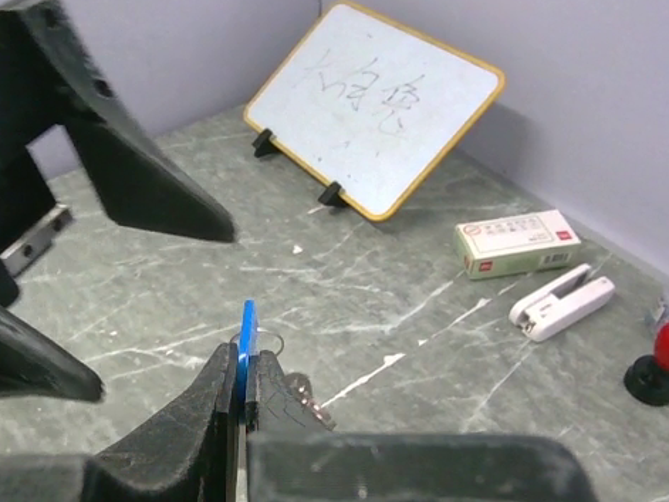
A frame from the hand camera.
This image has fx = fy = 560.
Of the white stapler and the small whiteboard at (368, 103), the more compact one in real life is the white stapler.
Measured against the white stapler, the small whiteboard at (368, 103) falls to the left in the image.
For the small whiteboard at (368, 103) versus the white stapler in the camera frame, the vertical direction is up.
